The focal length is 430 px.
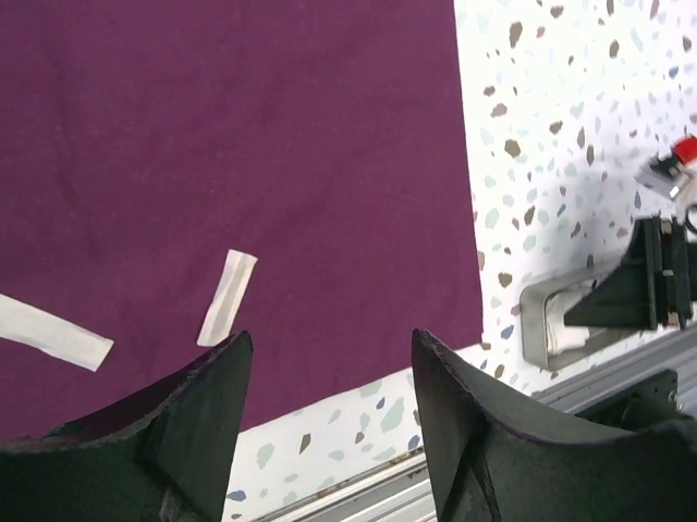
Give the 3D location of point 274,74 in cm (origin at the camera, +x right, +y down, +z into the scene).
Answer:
(-5.7, -13.4, 29.6)

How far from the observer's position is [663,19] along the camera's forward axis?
470 mm

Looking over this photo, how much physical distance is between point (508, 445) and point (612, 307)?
15.51 inches

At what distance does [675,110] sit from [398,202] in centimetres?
40.4

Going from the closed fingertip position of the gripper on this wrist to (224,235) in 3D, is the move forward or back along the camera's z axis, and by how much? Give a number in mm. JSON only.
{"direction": "forward", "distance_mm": 149}

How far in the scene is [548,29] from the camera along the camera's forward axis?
0.40 metres

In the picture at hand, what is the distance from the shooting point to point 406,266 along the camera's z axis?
0.37m

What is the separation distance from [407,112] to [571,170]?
20.9 cm

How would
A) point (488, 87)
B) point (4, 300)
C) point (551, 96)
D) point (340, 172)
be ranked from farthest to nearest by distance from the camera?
1. point (551, 96)
2. point (488, 87)
3. point (340, 172)
4. point (4, 300)

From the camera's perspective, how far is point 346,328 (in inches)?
13.81

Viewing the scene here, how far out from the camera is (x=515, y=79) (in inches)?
15.47

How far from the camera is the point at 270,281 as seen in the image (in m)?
0.32

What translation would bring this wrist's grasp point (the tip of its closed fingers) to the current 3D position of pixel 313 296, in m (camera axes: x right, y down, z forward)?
(-0.025, 0.001, 0.186)

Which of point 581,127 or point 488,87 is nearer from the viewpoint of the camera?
point 488,87

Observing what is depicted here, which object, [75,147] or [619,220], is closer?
[75,147]

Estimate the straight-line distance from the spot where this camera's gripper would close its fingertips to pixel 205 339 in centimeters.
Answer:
18.0

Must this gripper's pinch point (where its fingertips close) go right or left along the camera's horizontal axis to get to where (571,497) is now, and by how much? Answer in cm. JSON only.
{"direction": "right", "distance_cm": 3.4}

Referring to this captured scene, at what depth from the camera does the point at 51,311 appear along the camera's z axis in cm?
26.0

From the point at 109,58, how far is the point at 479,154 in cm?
29.6

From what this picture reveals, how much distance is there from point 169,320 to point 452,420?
246mm

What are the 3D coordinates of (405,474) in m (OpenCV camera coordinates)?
(0.048, 0.204, 0.408)

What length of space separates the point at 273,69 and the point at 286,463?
308 millimetres

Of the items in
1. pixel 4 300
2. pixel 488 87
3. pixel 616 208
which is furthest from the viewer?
pixel 616 208

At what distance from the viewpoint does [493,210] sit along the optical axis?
40.5 cm

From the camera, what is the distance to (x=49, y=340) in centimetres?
26.1

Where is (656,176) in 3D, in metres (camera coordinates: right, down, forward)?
(0.273, -0.080, 0.381)

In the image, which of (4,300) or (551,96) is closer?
(4,300)
